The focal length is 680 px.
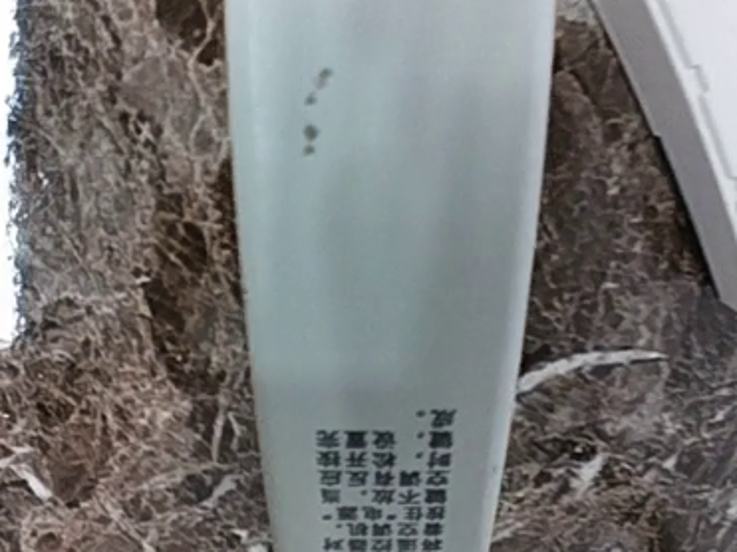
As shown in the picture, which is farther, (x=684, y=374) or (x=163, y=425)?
(x=684, y=374)

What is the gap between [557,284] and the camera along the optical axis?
0.493 ft

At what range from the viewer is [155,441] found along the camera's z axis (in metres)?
0.140

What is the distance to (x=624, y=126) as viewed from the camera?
0.139 meters

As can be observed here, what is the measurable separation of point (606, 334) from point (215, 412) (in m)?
0.094

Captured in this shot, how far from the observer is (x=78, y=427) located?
13.4 cm

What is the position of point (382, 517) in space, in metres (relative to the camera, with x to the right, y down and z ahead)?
(0.002, 0.029, 0.080)

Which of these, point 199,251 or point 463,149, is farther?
point 199,251

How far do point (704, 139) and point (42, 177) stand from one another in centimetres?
12.5

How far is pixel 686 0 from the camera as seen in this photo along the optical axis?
4.20 inches

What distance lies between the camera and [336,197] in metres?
0.060

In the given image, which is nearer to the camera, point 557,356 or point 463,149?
point 463,149

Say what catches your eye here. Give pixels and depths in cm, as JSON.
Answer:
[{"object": "remote", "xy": [706, 100], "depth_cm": 11.5}]

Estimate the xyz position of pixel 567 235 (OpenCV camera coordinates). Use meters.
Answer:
(0.044, -0.009, 0.146)

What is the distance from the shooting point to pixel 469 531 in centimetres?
8.0

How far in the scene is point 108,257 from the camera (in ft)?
0.402

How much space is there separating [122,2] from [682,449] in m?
0.187

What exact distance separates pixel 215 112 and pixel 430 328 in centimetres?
7.0
